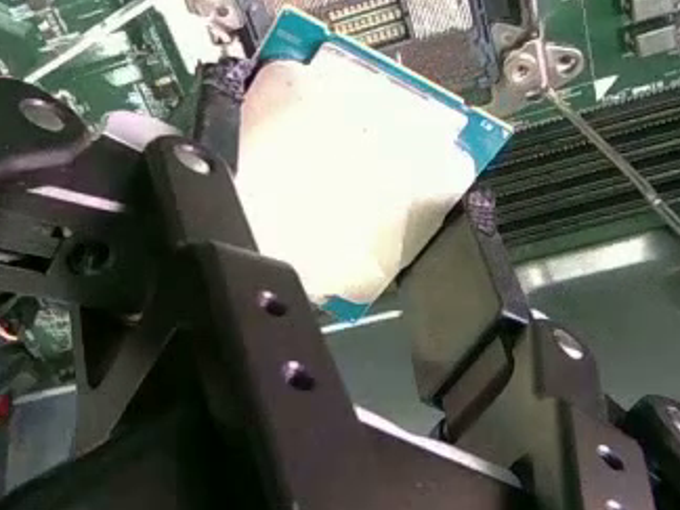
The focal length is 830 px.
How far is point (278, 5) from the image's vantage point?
0.685 ft

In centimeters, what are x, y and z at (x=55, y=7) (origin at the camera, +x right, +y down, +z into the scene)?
(-7.4, -6.5, 20.9)

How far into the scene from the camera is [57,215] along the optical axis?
99 millimetres

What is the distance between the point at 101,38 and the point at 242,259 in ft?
0.480

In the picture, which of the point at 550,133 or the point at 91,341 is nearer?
the point at 91,341

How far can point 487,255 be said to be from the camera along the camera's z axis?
14.2 centimetres

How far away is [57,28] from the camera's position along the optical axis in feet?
0.697

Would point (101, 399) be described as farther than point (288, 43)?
No

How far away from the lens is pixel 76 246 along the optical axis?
4.11 inches

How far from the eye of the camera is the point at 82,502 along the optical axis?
65 millimetres

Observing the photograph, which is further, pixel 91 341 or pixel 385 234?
pixel 385 234

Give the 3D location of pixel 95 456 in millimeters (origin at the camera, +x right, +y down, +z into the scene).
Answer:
(-21, 17, 71)

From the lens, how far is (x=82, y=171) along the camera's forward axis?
105 millimetres

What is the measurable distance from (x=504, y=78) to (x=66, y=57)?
0.387ft

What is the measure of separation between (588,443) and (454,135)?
0.063m

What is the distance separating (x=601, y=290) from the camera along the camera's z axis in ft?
0.834

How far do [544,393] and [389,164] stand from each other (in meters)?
0.053

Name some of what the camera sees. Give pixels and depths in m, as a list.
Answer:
- cpu [343,185]: 0.148 m
- thin locking lever [655,200]: 0.251 m
